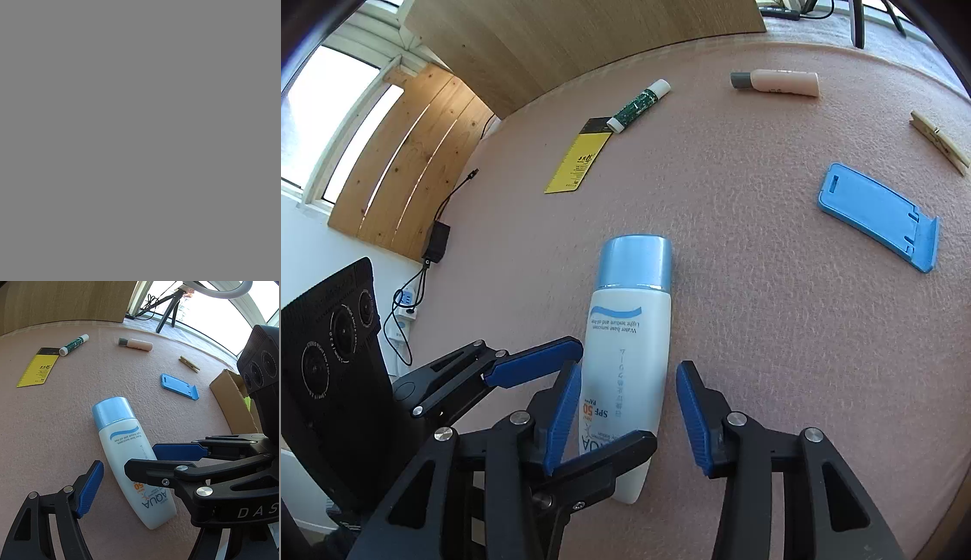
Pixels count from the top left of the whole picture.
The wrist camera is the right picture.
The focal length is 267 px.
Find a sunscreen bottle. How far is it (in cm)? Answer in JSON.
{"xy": [626, 366], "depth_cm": 11.9}
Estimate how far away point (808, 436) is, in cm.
6.3
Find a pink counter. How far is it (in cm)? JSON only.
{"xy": [777, 323], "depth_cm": 11.2}
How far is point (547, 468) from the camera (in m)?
0.06
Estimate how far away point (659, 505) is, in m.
0.12
